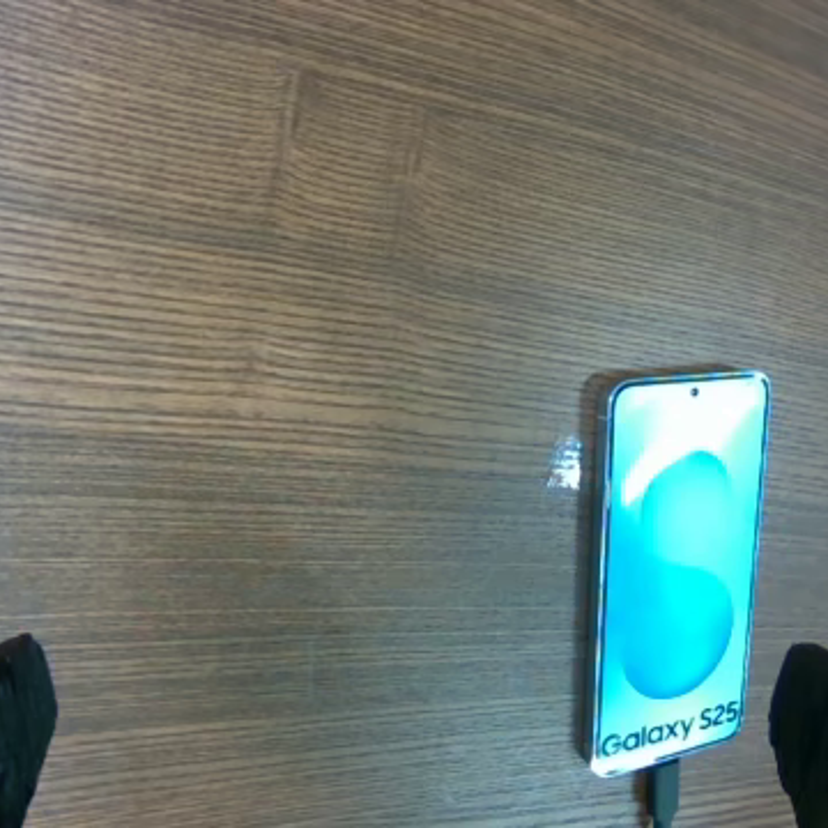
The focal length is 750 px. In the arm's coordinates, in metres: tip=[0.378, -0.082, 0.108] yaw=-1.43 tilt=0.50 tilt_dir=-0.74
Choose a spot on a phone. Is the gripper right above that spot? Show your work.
Phone: pixel (681, 440)
Going straight down, the gripper lands at: (245, 476)
Gap right in the image ≈ 0.147 m
Gap up in the image ≈ 0.003 m
Image right, in the arm's axes = (cos(yaw), sin(yaw)) = (cos(-1.43), sin(-1.43)) = (0.140, -0.990)
Image up, in the arm's axes = (-sin(yaw), cos(yaw)) = (0.990, 0.140)
Move = gap right × image right + gap up × image up = 0.147 × (0.140, -0.990) + 0.003 × (0.990, 0.140) = (0.024, -0.145) m
Goal = tip + move = (0.378, -0.082) + (0.024, -0.145) = (0.402, -0.227) m
Distance to move = √(0.024² + (-0.145)²) = 0.147 m
Lined up (within 0.02 m)? 0.147 ≥ 0.02, so no
